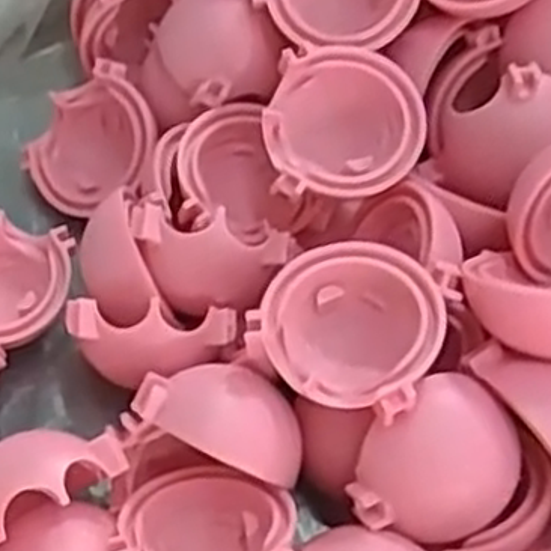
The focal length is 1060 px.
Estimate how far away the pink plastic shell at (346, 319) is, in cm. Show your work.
Opposite edges: (246, 331), (447, 329)
Actual size ≈ 3.4 cm
Apparent size = √((447 - 246)² + (331 - 329)²) = 201 px
Depth = focal length · actual size / apparent size = 1060 · 3.4 / 201 = 17.9 cm
